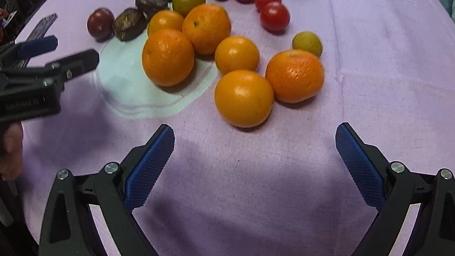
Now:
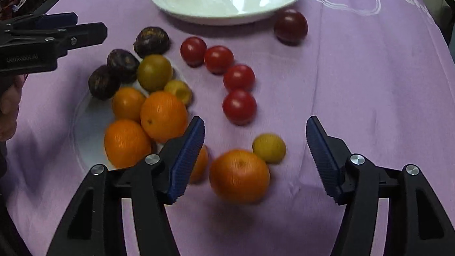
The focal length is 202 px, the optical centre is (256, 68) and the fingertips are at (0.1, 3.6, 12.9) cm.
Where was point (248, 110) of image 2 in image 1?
[283, 17]
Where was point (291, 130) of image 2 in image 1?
[321, 36]
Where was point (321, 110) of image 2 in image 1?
[341, 23]
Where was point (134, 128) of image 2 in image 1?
[177, 33]
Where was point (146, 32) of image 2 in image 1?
out of view
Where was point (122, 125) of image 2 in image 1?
[164, 32]
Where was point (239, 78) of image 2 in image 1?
out of view
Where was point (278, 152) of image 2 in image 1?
[317, 46]
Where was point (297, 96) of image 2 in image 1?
[318, 15]
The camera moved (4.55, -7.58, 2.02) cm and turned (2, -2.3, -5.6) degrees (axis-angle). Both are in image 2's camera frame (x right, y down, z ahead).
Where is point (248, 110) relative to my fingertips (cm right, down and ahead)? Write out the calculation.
Same point in image 1: (283, 17)
Lens distortion: small
Corrected for the turn = (283, 17) rotated by (-2, 2.3, 5.6) degrees = (296, 27)
Parallax in y = 27 − 110 = -83 px
Pixels from centre = 27 − 68 = -41 px
Depth = (focal length × move down − pixels from centre × move ahead) / parallax = (202 × (-7.58) − (-41) × 2.02) / (-83) = (-1531.16 − (-82.82)) / (-83) = -1448.34 / (-83) = 17.4 cm
Right of the camera = (x − centre x) × depth / focal length = (248 − 256) × 17.4 / 202 = -0.7 cm
Down from the camera = (y − centre y) × depth / focal length = (110 − 68) × 17.4 / 202 = 3.6 cm
Offset = (right, down, depth) − fingertips = (-0.7, 3.6, 17.4) − (0.1, 3.6, 12.9) = (-0.8, 0.0, 4.5) cm
If I closed now, would that point be between the fingertips? no
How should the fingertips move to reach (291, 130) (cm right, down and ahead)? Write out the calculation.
Same point in image 1: (321, 36)
Lens distortion: small
Corrected for the turn = (321, 36) rotated by (-2, 2.3, 5.6) degrees = (332, 50)
Parallax in y = 50 − 130 = -80 px
Pixels from centre = 50 − 68 = -18 px
Depth = (focal length × move down − pixels from centre × move ahead) / parallax = (202 × (-7.58) − (-18) × 2.02) / (-80) = (-1531.16 − (-36.36)) / (-80) = -1494.8 / (-80) = 18.7 cm
Right of the camera ≈ 3.5 cm
Down from the camera ≈ 6.0 cm
Offset = (right, down, depth) − fingertips = (3.5, 6.0, 18.7) − (0.1, 3.6, 12.9) = (3.4, 2.4, 5.8) cm
If I closed now, would that point be between the fingertips? no
